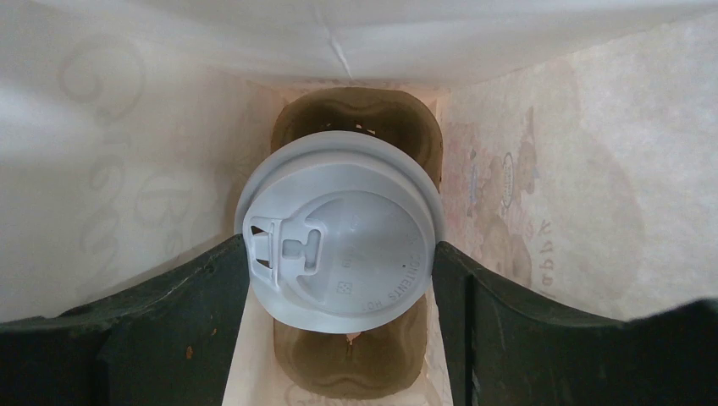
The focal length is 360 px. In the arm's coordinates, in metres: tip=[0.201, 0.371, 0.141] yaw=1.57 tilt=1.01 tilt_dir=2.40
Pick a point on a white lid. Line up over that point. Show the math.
White lid: pixel (339, 215)
Going straight down, the gripper lands at: (340, 244)
Gap right in the image ≈ -0.009 m
Gap up in the image ≈ 0.016 m
Image right, in the arm's axes = (cos(yaw), sin(yaw)) = (cos(1.57), sin(1.57)) = (0.001, 1.000)
Image up, in the arm's axes = (-sin(yaw), cos(yaw)) = (-1.000, 0.001)
Move = gap right · image right + gap up · image up = -0.009 · (0.001, 1.000) + 0.016 · (-1.000, 0.001) = (-0.016, -0.009) m
Goal = tip + move = (0.201, 0.371) + (-0.016, -0.009) = (0.185, 0.362) m
Distance to move = √((-0.016)² + (-0.009)²) = 0.018 m
Lined up before moving (within 0.02 m)? 0.018 < 0.02, so yes
